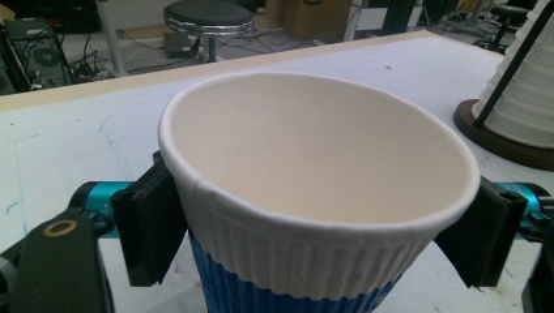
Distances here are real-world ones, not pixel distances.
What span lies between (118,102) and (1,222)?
0.13 metres

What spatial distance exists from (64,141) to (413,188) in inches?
9.09

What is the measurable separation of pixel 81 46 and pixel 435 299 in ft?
8.09

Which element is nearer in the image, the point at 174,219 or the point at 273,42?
the point at 174,219

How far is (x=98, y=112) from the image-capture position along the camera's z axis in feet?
0.78

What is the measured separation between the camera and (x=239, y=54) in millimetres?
2114

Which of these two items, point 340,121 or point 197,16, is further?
point 197,16

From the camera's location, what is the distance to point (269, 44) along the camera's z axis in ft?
7.69

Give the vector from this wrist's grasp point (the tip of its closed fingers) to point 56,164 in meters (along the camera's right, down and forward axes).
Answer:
(-0.155, -0.002, 0.072)

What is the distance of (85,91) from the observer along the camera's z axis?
26.4 cm

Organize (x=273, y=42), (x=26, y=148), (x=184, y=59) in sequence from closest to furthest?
(x=26, y=148), (x=184, y=59), (x=273, y=42)

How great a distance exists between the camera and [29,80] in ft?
3.93

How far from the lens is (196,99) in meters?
0.08

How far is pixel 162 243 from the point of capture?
0.07 meters

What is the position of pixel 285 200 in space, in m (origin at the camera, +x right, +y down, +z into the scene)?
(0.003, 0.017, 0.110)

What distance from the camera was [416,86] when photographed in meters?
0.35

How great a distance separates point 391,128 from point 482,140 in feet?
0.72

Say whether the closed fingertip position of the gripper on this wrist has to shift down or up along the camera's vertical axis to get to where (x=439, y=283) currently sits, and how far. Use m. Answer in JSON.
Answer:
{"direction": "down", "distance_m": 0.058}

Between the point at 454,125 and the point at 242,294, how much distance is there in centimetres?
28.6

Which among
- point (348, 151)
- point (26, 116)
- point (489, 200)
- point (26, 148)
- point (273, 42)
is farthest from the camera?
point (273, 42)

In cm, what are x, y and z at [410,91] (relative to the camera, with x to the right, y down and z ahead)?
(15.8, -7.6, 33.4)

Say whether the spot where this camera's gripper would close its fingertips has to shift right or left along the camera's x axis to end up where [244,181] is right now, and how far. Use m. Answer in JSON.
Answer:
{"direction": "left", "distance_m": 0.021}

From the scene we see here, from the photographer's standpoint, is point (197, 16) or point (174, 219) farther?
point (197, 16)

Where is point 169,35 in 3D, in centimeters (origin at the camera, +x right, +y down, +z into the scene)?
(-76.1, -85.1, 198.6)

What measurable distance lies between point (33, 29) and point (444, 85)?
5.265 ft

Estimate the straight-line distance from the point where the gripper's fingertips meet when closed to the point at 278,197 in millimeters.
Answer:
13

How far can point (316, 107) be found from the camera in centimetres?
9.7
